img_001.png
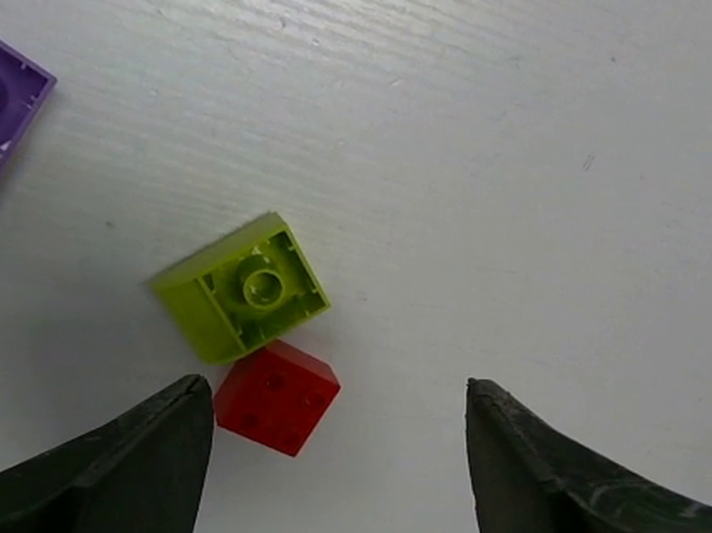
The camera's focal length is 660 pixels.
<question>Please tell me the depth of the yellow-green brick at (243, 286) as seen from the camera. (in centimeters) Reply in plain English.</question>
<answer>Close to 20cm.</answer>
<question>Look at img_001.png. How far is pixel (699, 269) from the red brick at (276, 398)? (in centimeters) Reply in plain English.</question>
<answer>Roughly 19cm in a straight line.</answer>
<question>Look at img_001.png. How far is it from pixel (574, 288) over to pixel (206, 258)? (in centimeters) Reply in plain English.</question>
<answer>It's about 15cm.</answer>
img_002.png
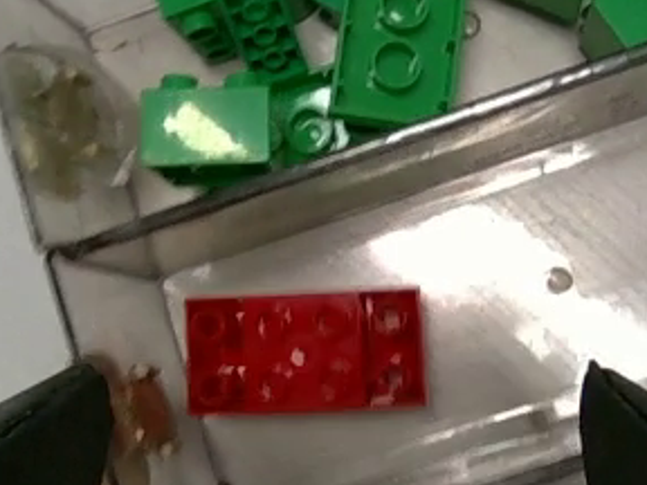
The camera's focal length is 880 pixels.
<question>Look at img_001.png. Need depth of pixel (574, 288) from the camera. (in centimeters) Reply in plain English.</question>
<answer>It's 26cm away.</answer>
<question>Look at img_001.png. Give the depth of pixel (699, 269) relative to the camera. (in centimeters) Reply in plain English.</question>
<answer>28cm or so.</answer>
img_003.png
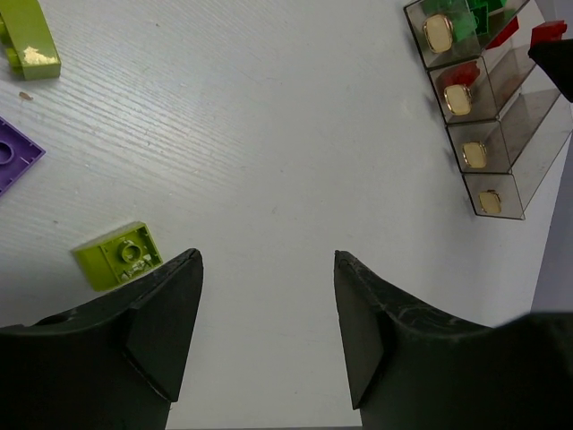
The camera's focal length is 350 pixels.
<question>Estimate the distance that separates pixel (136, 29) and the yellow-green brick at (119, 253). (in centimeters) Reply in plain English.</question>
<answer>I'd say 16cm.</answer>
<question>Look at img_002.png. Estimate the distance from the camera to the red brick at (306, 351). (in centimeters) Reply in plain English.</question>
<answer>That's 23cm.</answer>
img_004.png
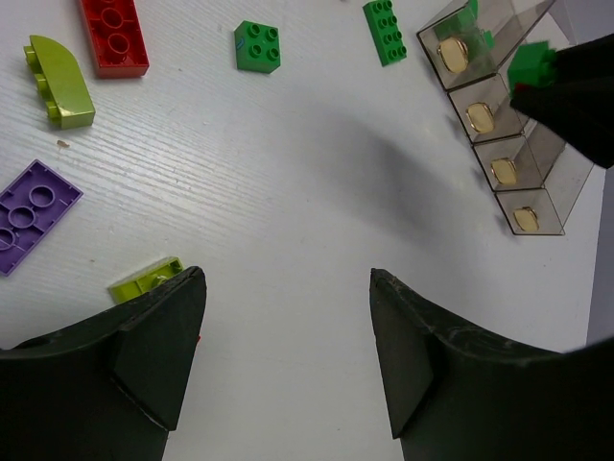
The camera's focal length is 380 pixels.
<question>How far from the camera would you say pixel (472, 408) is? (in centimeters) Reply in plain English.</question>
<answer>That's 6cm.</answer>
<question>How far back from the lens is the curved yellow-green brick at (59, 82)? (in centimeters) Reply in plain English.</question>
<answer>I'd estimate 22cm.</answer>
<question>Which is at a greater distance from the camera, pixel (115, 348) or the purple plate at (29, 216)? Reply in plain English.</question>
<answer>My answer is the purple plate at (29, 216).</answer>
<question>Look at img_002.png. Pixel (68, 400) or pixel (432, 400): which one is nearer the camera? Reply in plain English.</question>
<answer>Pixel (68, 400), by the look of it.</answer>
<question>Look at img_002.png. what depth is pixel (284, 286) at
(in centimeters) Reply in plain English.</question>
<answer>That's 26cm.</answer>
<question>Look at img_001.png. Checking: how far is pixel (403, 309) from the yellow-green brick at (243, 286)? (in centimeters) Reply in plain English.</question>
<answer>~7cm</answer>
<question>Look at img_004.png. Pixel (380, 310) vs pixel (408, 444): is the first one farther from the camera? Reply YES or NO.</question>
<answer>YES</answer>
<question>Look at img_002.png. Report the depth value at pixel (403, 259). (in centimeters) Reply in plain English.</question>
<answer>That's 25cm.</answer>
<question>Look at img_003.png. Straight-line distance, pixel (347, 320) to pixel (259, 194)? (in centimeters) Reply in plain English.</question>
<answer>Best guess: 21cm.</answer>
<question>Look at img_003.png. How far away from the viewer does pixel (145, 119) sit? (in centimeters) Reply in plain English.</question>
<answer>Close to 26cm.</answer>
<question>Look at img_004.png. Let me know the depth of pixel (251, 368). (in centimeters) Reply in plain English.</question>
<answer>Its depth is about 32cm.</answer>
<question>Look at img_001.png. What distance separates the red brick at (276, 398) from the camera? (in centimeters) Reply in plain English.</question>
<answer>Looks like 22cm.</answer>
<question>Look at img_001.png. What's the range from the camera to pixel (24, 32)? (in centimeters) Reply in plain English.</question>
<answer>Looks like 19cm.</answer>
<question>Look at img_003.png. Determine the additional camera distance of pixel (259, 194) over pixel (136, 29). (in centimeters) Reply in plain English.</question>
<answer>Close to 7cm.</answer>
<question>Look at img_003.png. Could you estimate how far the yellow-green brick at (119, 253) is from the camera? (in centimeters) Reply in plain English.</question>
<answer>24cm from the camera.</answer>
